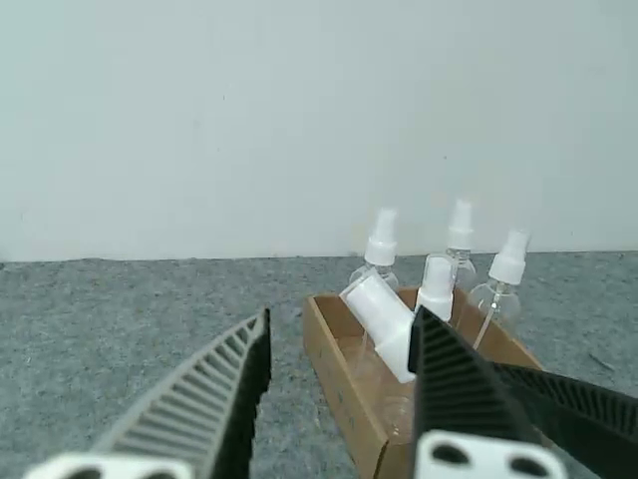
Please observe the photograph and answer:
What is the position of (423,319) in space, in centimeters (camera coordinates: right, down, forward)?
(2.8, 2.1, 11.8)

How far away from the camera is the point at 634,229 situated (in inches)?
26.36

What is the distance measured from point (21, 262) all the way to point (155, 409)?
470 mm

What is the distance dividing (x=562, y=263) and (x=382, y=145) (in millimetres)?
310

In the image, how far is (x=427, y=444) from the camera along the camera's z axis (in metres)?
0.07

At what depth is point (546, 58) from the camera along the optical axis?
51.0cm

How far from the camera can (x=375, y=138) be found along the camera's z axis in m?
0.50

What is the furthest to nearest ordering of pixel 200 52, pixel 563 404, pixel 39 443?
pixel 200 52 > pixel 39 443 > pixel 563 404

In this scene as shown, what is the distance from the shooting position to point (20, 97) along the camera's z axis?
0.40 metres

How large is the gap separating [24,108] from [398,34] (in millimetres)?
362

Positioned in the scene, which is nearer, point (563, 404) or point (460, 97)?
point (563, 404)

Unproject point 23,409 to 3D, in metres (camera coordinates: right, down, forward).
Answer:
(-0.206, 0.118, 0.314)

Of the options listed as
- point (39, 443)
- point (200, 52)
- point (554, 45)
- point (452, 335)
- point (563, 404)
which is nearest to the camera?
point (452, 335)

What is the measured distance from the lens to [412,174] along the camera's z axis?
21.08 inches

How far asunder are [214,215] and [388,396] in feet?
0.88

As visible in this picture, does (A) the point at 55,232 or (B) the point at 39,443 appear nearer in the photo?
(B) the point at 39,443

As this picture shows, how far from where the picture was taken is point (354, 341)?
1.363 ft

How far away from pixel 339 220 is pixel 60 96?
12.19 inches

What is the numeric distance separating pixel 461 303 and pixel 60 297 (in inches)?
14.59

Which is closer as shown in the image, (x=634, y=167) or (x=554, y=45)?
(x=554, y=45)

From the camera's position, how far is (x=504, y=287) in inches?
13.32

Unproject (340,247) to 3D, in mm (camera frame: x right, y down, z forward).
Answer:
(28, 9, 557)

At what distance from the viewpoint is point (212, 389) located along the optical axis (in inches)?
3.60
